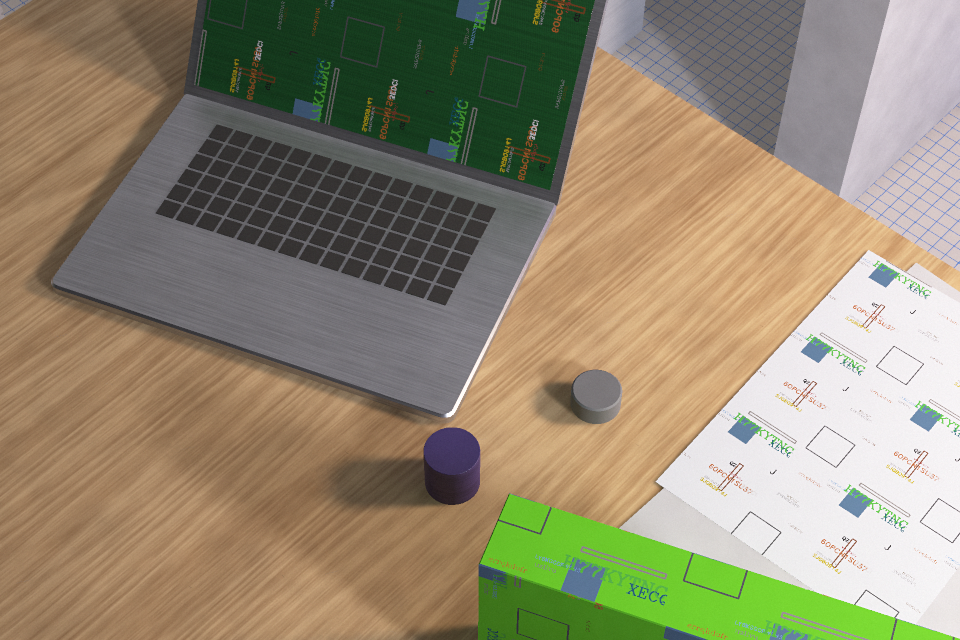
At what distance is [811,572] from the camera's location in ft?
3.89

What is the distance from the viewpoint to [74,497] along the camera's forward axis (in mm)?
1224

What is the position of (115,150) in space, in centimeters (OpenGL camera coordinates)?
(-31.9, 14.8, -143.9)

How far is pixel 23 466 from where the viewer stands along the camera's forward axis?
124.0 centimetres

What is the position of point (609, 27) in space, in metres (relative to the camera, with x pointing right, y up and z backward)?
(0.188, 0.424, -2.382)

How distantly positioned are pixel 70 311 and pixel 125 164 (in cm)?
16.3

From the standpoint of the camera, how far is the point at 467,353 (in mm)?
1291

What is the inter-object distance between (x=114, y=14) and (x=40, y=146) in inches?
6.91

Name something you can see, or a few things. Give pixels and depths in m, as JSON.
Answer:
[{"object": "cylinder", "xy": [452, 465], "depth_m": 1.192}]

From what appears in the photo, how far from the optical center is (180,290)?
4.359 ft

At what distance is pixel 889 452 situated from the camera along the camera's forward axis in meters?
1.25

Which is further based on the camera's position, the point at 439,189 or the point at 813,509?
the point at 439,189

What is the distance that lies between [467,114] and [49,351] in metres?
0.40

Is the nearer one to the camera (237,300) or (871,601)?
(871,601)

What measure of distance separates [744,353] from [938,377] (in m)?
0.15

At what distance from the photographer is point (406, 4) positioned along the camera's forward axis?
137.8cm

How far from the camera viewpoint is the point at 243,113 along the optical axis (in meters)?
1.45

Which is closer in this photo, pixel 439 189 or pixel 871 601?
pixel 871 601
